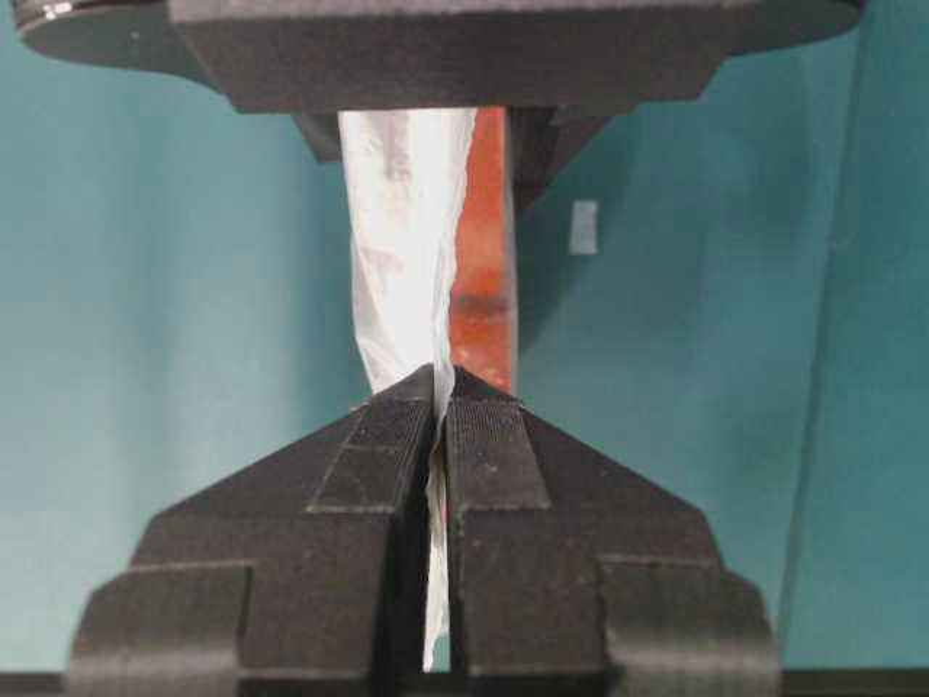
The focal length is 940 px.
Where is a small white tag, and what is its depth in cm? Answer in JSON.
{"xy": [582, 243], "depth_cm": 33.3}
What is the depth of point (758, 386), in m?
0.353
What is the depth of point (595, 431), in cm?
36.0
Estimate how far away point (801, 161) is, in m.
0.323
